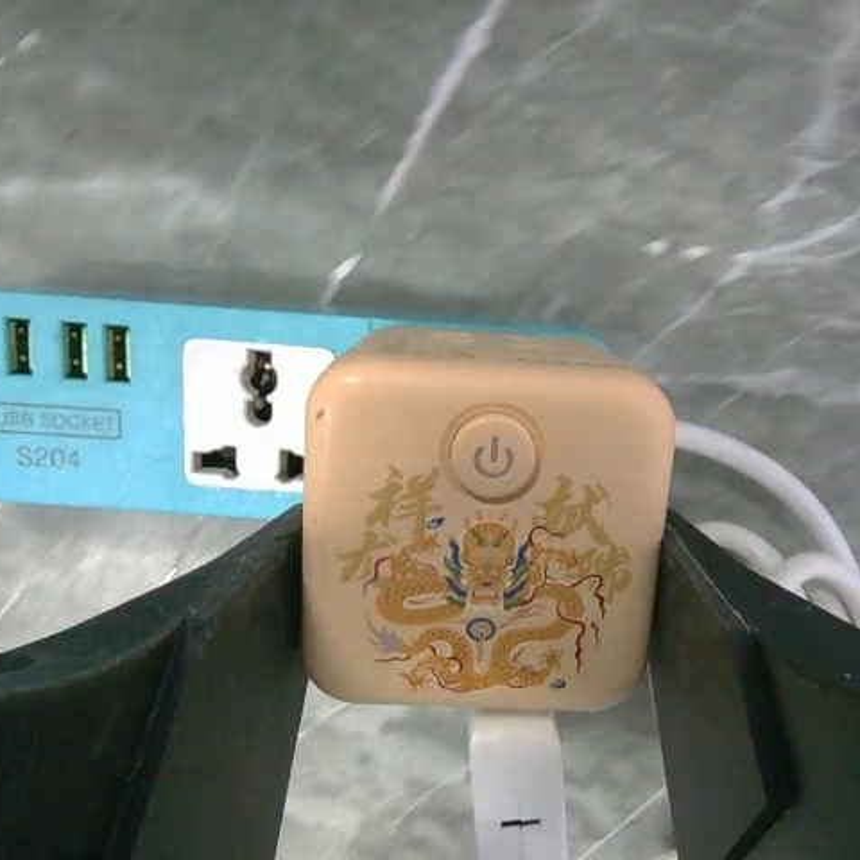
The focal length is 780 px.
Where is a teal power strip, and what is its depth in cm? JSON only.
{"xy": [99, 402], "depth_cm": 17.3}
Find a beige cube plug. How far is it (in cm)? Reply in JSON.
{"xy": [490, 475], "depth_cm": 11.5}
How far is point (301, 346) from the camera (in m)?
0.17
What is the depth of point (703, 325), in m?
0.21
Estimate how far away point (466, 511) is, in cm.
11.6
